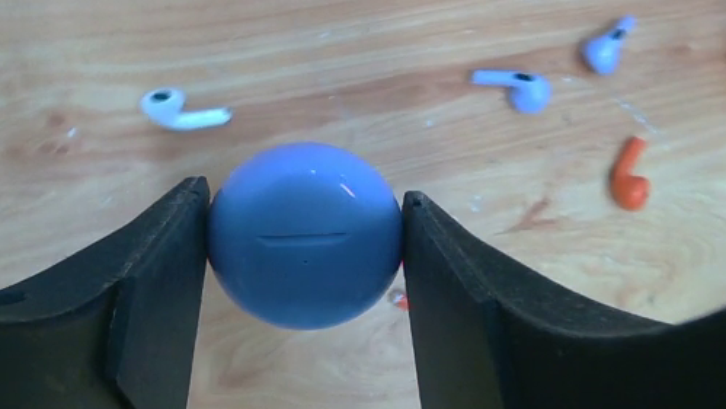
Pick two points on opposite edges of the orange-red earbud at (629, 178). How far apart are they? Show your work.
Physical span: about 3.1 cm
Edges: (629, 140), (629, 210)
Apparent span = 210 - 140 = 70 px
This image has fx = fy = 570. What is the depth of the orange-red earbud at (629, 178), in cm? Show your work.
Depth = focal length * physical span / apparent span = 570 * 3.1 / 70 = 25.2 cm
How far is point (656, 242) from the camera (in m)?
0.25
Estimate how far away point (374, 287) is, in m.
0.13
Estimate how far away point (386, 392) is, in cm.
21.9
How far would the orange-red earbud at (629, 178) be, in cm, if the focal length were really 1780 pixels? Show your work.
Depth = focal length * physical span / apparent span = 1780 * 3.1 / 70 = 78.8 cm
